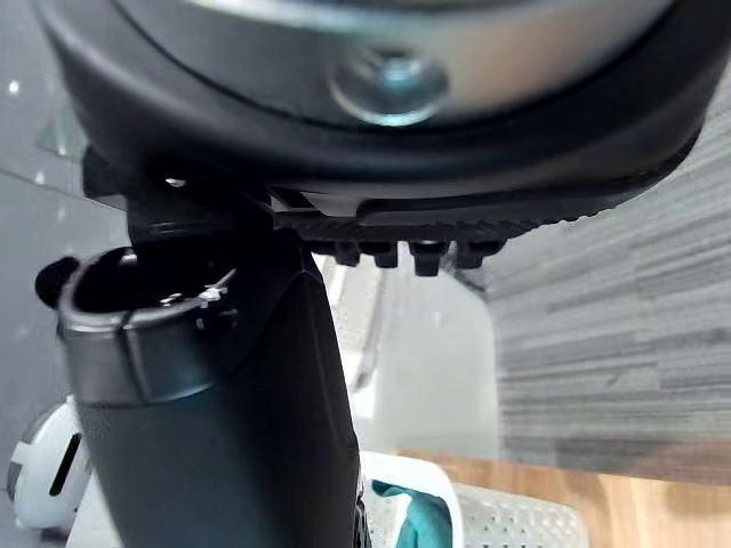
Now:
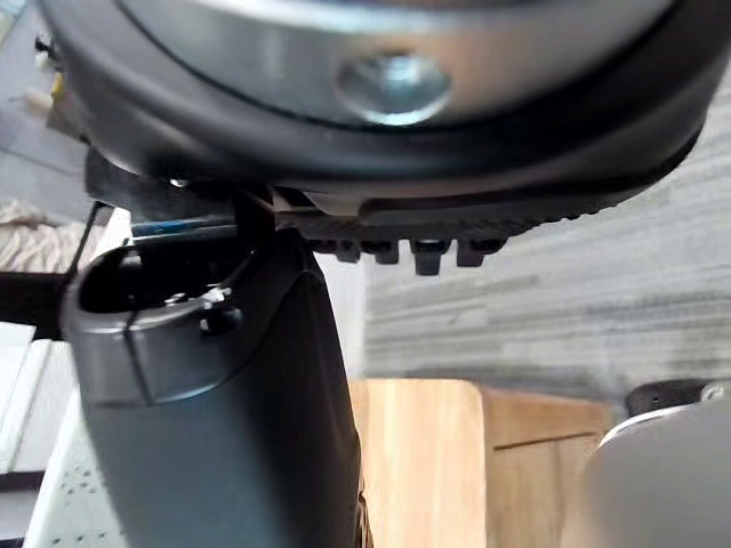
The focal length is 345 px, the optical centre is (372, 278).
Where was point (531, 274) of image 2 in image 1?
[715, 328]
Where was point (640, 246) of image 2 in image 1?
out of view
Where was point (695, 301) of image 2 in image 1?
out of view
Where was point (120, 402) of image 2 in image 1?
on the gripper
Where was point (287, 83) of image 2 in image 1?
moved
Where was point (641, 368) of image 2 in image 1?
out of view
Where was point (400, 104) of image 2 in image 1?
moved
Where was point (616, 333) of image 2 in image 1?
out of view
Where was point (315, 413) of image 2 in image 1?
on the gripper
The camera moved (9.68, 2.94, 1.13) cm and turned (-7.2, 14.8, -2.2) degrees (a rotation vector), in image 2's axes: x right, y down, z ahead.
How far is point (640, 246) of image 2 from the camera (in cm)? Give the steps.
In image 1: out of view, so can't triangulate
Estimated depth ~ 60.3 cm
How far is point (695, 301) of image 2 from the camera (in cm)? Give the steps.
In image 1: out of view, so can't triangulate
Estimated depth ~ 54.1 cm
